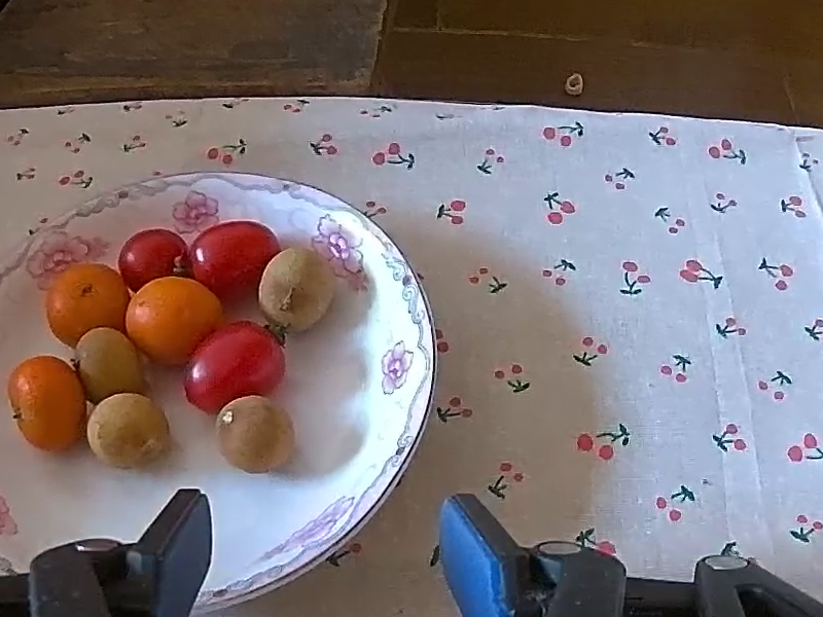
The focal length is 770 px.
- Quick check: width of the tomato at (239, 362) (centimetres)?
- 2.5 centimetres
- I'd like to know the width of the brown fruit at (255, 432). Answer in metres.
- 0.025 metres
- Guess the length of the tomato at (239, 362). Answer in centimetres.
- 3.6 centimetres
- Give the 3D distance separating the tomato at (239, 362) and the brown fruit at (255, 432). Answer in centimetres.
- 2.7 centimetres
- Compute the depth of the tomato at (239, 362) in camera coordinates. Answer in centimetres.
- 26.0 centimetres
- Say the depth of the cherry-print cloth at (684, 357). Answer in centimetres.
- 26.8 centimetres
